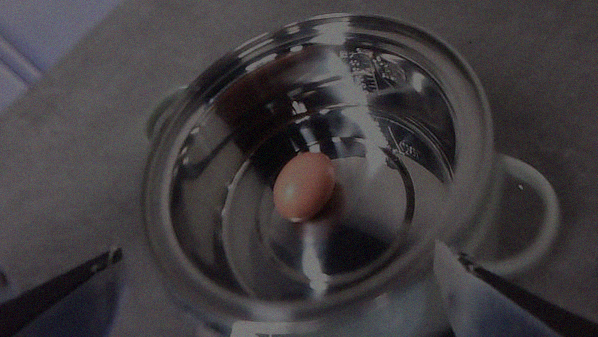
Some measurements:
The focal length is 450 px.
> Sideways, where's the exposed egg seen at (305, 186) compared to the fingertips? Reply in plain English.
Lining my fingers up with the exposed egg seen at (305, 186) takes a sideways move of 1.5 cm right.
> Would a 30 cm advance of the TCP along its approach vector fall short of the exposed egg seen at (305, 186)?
No
